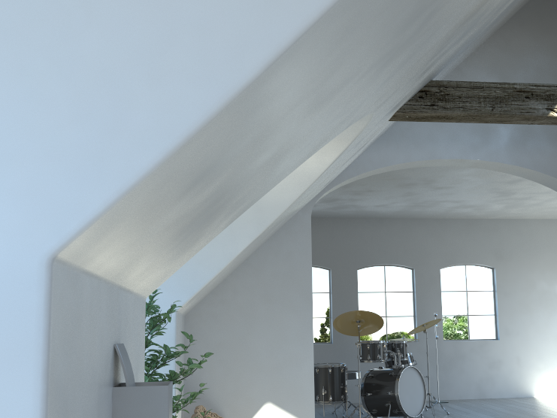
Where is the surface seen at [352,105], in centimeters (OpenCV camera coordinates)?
(25, -35, 224)

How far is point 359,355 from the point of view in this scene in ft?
27.0

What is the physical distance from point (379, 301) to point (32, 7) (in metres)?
10.1

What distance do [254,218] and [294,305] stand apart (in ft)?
4.86

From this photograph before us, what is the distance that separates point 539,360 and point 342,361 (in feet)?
10.8

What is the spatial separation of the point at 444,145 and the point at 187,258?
3.95 metres

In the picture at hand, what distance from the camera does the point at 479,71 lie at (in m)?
5.86

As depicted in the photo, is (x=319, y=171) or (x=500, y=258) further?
(x=500, y=258)

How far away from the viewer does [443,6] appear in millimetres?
1940

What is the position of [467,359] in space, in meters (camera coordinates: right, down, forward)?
(3.07, 2.44, 10.60)

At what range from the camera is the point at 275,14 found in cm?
100

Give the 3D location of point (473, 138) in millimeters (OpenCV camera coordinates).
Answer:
(1692, -611, 5748)

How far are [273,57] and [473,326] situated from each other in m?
10.5

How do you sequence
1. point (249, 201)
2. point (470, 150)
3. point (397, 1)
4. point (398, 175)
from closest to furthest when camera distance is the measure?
point (397, 1) → point (249, 201) → point (470, 150) → point (398, 175)

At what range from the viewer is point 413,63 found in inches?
103

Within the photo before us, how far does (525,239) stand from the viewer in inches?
435

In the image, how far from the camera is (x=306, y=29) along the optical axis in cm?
101

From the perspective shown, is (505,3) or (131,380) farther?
(505,3)

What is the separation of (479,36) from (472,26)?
1333mm

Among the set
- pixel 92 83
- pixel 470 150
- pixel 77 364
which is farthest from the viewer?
pixel 470 150

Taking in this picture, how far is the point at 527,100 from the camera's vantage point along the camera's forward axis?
4.49 metres

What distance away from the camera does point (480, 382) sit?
10556 millimetres

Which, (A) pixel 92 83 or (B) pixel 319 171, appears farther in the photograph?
(B) pixel 319 171
